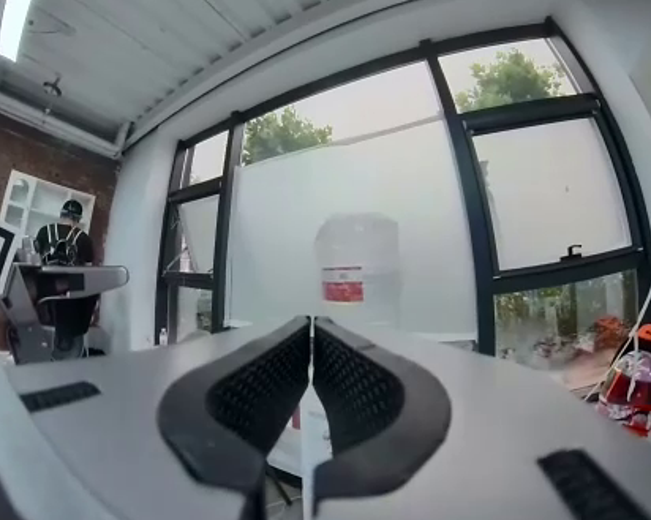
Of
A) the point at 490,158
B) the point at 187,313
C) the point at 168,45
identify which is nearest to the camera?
the point at 490,158

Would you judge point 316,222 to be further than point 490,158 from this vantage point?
Yes

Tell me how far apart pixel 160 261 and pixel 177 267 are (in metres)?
0.198

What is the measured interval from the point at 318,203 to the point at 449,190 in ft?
2.559

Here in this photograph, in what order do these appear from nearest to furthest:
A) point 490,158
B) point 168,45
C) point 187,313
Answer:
point 490,158 < point 168,45 < point 187,313

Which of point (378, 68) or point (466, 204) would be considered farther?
point (378, 68)

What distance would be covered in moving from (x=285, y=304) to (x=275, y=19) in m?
2.021

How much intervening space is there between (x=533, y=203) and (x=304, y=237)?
128.9 cm

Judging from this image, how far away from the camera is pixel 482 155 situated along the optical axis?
102.5cm

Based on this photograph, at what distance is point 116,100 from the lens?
1.694 metres

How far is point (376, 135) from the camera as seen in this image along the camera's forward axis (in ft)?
4.326

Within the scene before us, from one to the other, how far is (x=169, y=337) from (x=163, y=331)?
0.503ft

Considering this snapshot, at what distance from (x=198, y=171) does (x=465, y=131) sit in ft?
7.794

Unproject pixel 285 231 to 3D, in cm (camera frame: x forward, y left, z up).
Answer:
(158.7, 27.2, 18.8)

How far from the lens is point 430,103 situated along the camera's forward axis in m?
1.176

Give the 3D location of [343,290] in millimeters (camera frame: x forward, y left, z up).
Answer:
(695, -52, -87)

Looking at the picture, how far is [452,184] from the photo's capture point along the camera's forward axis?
1130 mm

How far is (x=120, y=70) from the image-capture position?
132.3cm

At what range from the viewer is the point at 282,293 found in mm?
1578

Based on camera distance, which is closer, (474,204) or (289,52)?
(474,204)

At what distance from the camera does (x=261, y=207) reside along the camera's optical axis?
1693mm

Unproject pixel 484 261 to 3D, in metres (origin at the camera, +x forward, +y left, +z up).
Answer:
(1.004, -0.726, -0.032)

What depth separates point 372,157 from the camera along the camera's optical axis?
1.330 m
